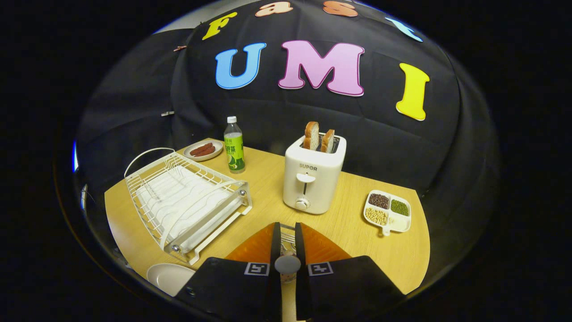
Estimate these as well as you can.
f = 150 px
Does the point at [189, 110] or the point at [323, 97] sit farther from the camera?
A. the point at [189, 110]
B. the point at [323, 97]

A

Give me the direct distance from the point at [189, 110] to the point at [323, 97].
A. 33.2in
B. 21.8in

A

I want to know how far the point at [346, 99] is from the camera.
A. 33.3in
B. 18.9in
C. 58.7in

B

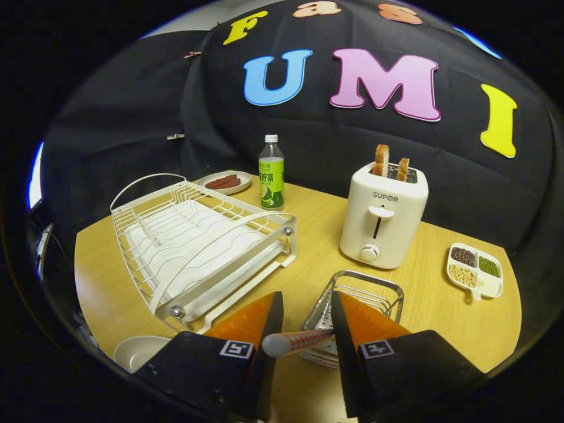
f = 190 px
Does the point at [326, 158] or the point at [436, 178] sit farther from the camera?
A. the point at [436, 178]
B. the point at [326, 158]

B

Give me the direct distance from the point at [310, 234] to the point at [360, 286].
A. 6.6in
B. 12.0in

A

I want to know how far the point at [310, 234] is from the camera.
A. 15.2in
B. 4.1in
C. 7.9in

A

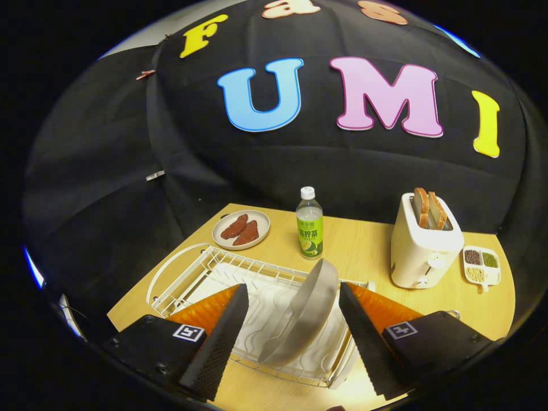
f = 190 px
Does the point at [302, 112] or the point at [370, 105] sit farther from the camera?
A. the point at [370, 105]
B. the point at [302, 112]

B

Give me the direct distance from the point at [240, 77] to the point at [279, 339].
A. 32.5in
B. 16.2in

A

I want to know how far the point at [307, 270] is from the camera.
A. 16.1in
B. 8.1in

A

